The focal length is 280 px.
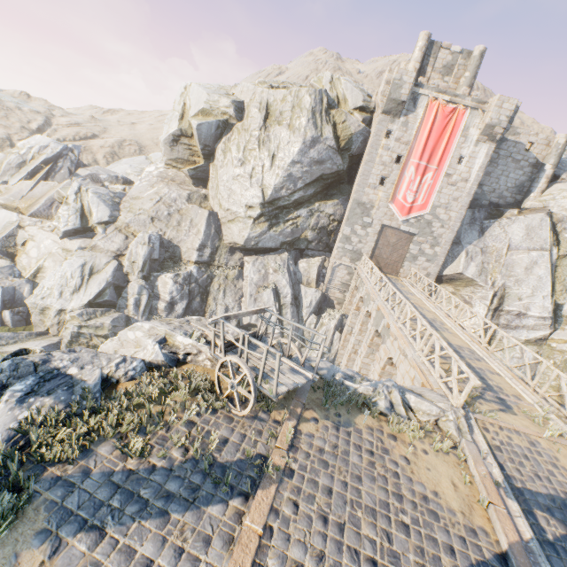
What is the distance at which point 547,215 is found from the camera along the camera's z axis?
2284cm

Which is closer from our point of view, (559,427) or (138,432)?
(138,432)

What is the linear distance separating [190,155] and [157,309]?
52.8 feet

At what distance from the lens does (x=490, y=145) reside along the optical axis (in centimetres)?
2156

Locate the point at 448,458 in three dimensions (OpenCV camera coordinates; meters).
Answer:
(3.67, 3.88, 6.29)

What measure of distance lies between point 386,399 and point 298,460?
3.18 meters

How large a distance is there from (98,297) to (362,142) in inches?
955

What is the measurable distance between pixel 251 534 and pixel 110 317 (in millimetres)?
18911

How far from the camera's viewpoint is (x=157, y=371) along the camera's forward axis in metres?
6.31

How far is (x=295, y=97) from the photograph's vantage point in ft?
78.3

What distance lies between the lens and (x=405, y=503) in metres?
5.00

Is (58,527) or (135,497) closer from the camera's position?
(58,527)

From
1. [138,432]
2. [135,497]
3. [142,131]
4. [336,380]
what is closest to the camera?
[135,497]

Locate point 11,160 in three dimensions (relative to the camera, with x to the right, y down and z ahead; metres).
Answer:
(-25.71, -11.58, 26.75)

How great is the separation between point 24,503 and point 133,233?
24434mm

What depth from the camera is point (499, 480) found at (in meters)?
6.02

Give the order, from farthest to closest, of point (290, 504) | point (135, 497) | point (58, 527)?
point (290, 504)
point (135, 497)
point (58, 527)

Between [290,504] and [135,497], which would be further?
[290,504]

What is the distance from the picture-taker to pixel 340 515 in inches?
178

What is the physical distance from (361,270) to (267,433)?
19241mm

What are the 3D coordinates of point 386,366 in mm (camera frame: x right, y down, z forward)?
(5071, 4070, 13930)

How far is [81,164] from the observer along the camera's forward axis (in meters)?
28.1

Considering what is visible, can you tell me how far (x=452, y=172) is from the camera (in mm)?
22391
